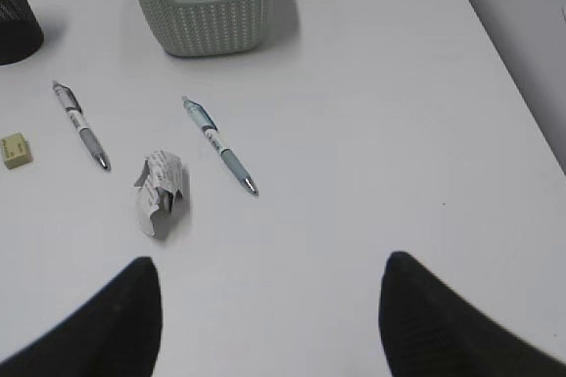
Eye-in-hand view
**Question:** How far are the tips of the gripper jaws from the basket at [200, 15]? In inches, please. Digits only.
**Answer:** 16.7

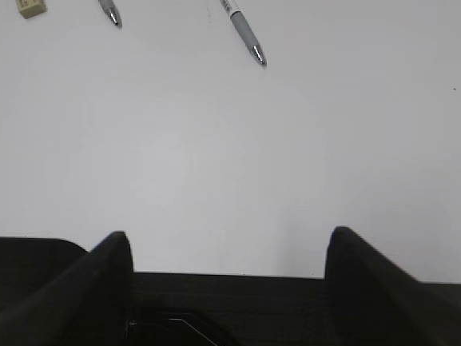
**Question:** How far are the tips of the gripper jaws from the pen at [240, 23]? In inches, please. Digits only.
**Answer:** 11.0

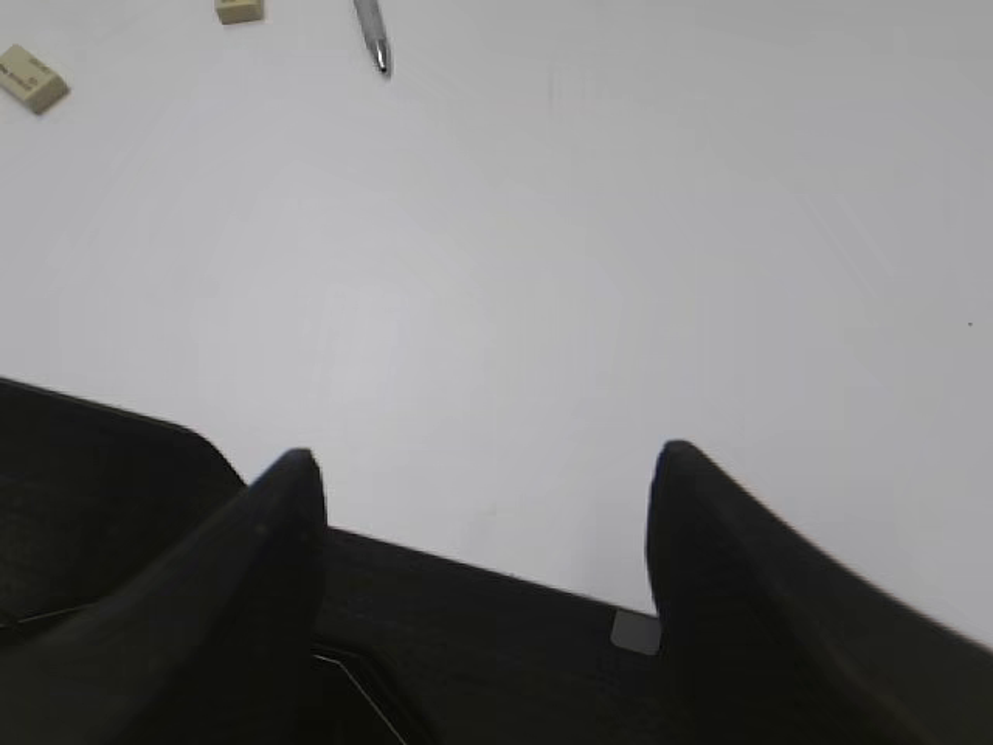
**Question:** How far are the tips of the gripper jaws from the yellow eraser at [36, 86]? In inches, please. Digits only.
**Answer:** 14.4

